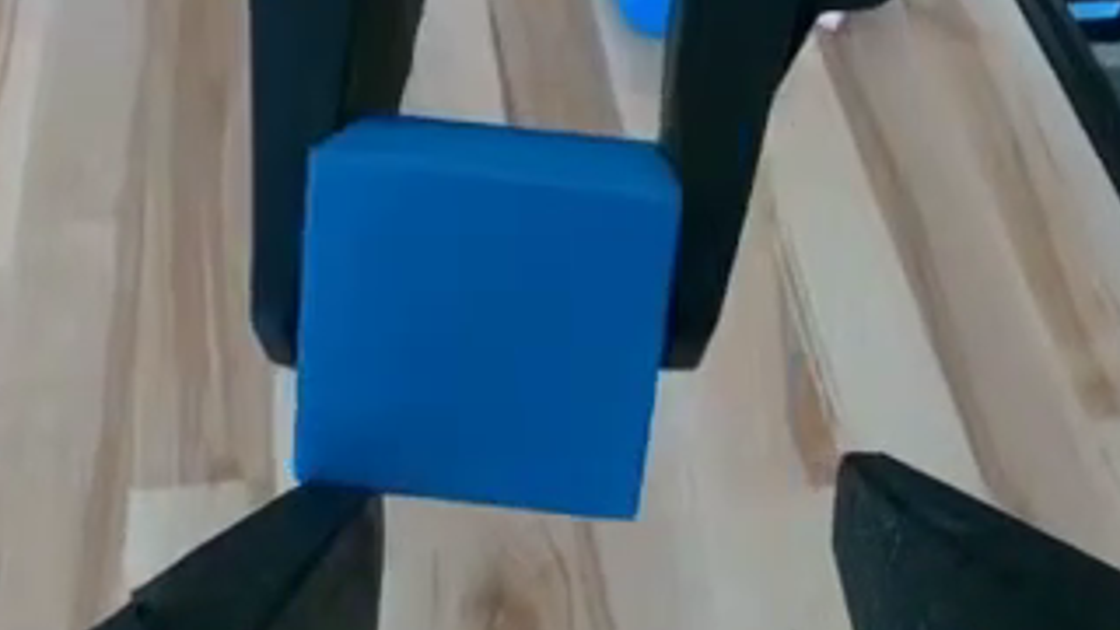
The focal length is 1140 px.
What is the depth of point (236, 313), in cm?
37.3
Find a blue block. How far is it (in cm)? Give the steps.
Location: (488, 229)
Opposite edges: (458, 497), (501, 128)
Span in pixels = sqrt((501 - 458)^2 + (497 - 128)^2) = 371 px
Actual span ≈ 3.6 cm
Distance = focal length * actual span / span in pixels = 1140 * 3.6 / 371 = 11.1 cm
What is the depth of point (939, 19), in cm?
47.1
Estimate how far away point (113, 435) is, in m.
0.35
